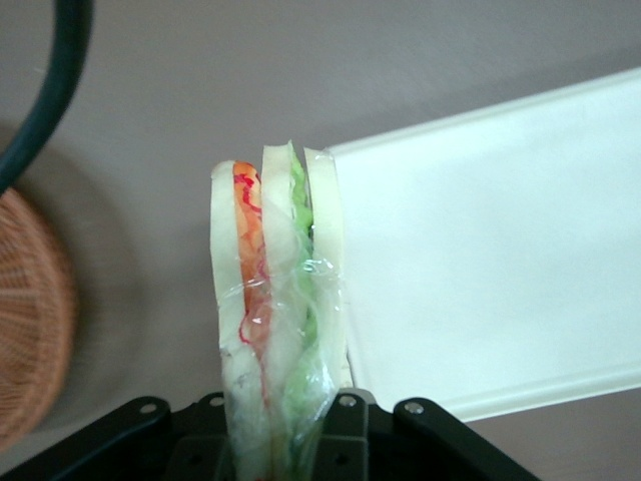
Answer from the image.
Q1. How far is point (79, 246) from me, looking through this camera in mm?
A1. 342

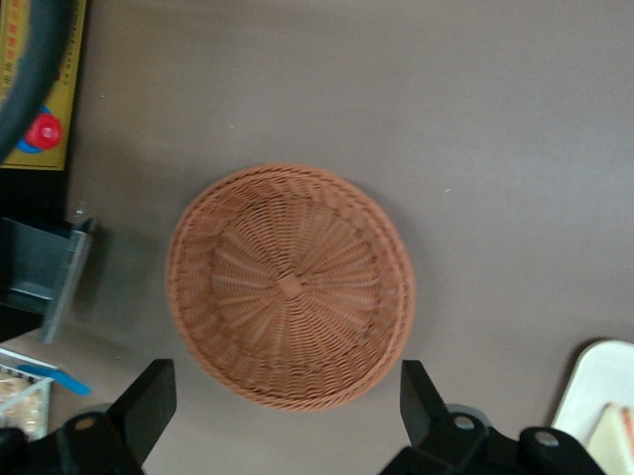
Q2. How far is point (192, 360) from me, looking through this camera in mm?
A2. 542

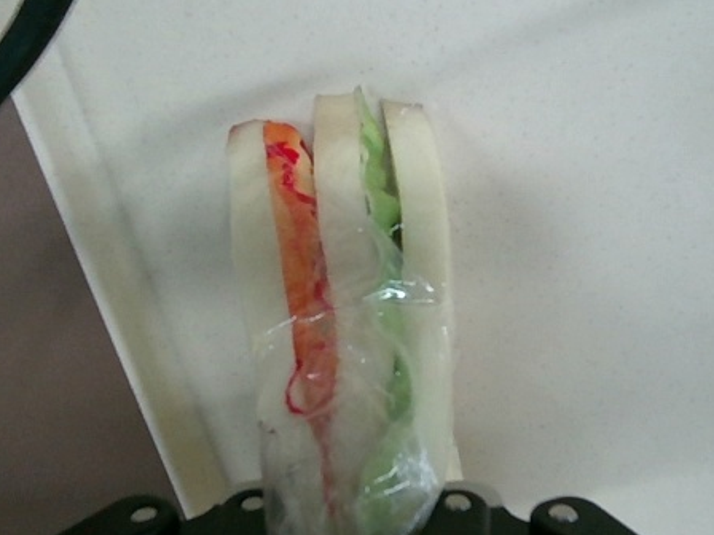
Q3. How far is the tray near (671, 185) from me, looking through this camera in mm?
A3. 164

